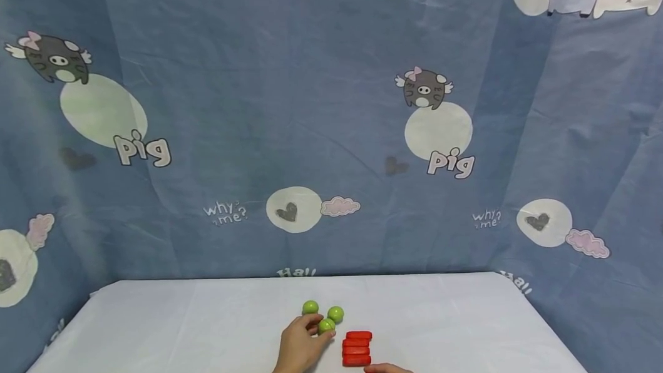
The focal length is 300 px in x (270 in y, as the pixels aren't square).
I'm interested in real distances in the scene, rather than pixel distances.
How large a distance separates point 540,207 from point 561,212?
0.045m

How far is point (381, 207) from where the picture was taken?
72.3cm

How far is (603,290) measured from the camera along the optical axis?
52.9 cm

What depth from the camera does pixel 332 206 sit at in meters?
0.703

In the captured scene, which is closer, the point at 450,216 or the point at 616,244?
the point at 616,244

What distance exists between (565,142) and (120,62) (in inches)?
32.94

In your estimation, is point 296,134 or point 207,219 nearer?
point 296,134

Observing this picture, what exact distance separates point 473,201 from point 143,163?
697 millimetres

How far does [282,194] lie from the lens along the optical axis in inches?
26.25

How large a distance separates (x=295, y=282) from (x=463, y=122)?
0.567 metres

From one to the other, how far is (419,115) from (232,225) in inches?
18.81

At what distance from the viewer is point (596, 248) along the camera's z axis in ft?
1.804

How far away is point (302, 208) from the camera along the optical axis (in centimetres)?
68.4

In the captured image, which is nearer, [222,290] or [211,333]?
[211,333]

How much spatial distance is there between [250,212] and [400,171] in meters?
0.348

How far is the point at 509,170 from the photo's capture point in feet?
2.209

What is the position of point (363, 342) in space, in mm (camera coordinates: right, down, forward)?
(62, 339, 572)

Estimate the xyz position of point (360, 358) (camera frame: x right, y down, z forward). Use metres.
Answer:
(0.053, 0.355, 0.542)

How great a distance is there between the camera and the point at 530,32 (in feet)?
1.747

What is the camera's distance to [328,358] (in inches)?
21.75

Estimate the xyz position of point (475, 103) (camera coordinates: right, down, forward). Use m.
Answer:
(0.275, -0.176, 0.565)
